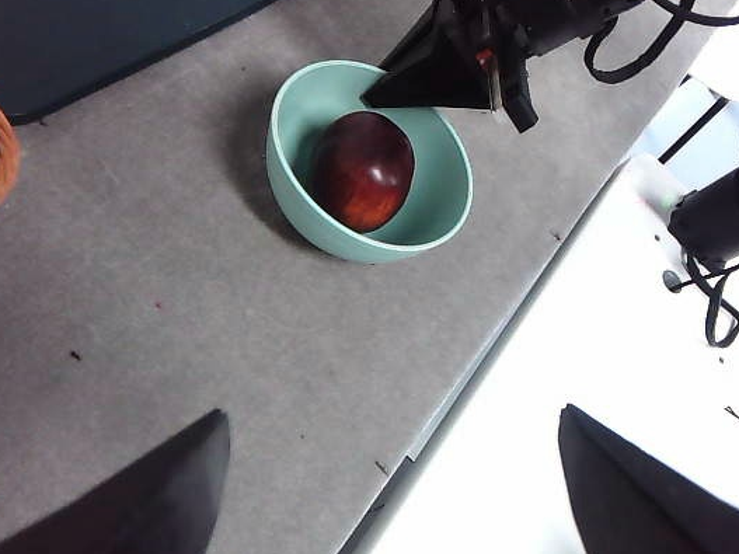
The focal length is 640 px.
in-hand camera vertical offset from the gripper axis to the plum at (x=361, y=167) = up: 6 mm
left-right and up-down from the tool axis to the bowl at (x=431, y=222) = right: 19 mm; down: 32 mm
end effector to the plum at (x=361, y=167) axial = 223 mm
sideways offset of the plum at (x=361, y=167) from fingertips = left: 19 mm
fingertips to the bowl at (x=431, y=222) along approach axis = 253 mm
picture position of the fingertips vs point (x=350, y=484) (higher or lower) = higher
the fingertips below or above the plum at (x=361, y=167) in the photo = below
